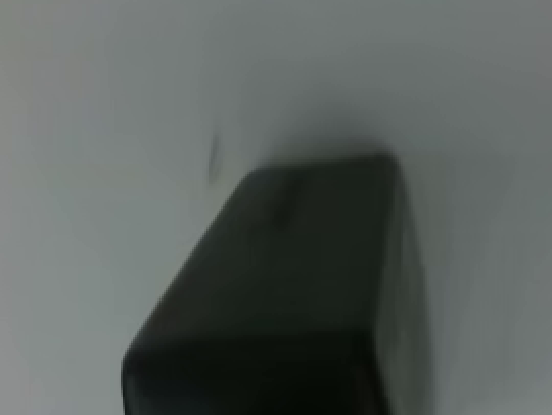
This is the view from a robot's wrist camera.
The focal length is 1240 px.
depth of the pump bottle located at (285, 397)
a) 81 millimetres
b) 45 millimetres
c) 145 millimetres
c)
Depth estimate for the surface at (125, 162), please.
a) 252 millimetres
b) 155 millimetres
a)
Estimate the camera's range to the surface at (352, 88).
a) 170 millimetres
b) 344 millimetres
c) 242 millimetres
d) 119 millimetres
c)
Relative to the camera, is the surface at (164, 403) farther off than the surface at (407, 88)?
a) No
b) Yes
a)
